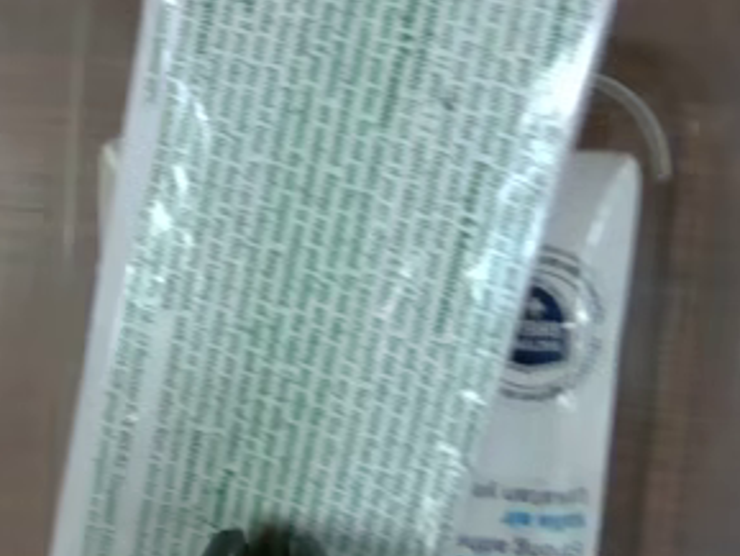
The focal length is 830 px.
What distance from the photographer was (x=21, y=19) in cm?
20.3

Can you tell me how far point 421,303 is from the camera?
0.365 ft

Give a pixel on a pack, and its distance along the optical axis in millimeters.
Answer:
(316, 267), 112 millimeters

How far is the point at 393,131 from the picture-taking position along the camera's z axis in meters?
0.11

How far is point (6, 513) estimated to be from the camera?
21.4 centimetres

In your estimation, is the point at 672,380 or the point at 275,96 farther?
the point at 672,380

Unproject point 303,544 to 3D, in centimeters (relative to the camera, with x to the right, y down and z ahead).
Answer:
(-0.7, 2.8, 8.7)

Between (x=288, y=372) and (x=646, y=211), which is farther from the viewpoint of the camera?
(x=646, y=211)

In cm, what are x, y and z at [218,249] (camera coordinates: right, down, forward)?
(-2.1, -0.4, 11.3)

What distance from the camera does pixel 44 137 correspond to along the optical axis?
0.21m

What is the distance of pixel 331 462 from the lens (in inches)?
4.45

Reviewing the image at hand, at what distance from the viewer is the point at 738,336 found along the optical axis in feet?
0.65

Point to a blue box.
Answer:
(544,523)

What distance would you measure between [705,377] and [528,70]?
11.8 cm

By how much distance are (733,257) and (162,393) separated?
0.14 metres

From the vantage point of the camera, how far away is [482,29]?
0.11 metres

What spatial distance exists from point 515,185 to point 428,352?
2.4 cm
